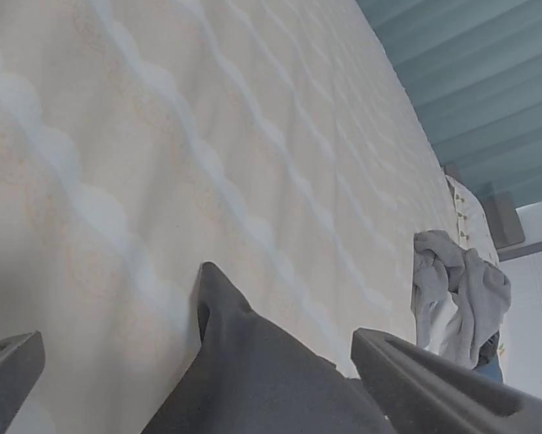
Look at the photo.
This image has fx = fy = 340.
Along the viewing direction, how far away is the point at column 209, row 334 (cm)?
approximately 15.0cm
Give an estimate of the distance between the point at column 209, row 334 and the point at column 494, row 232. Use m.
approximately 1.683m
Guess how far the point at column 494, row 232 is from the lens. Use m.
approximately 1.460m
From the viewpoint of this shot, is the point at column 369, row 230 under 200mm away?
no
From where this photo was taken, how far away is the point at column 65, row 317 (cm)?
approximately 10.4cm
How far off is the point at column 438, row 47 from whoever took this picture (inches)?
approximately 49.7in
